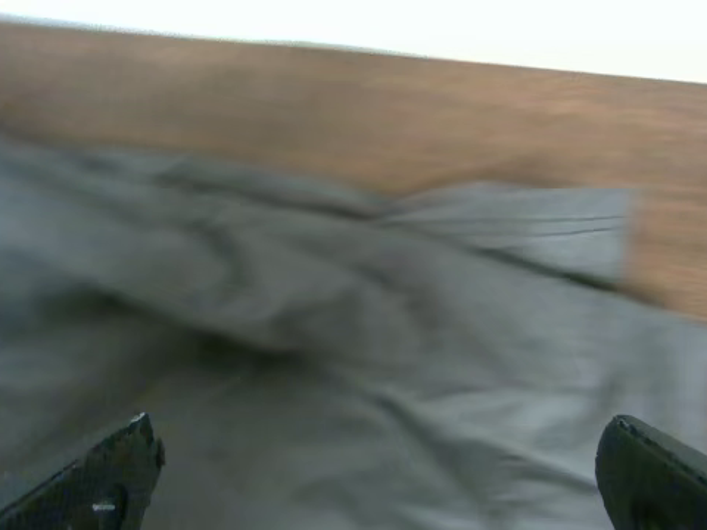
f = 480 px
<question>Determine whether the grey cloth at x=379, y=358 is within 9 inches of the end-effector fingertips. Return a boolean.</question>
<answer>True</answer>
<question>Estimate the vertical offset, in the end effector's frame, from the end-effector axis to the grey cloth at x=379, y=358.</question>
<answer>2.7 inches down</answer>
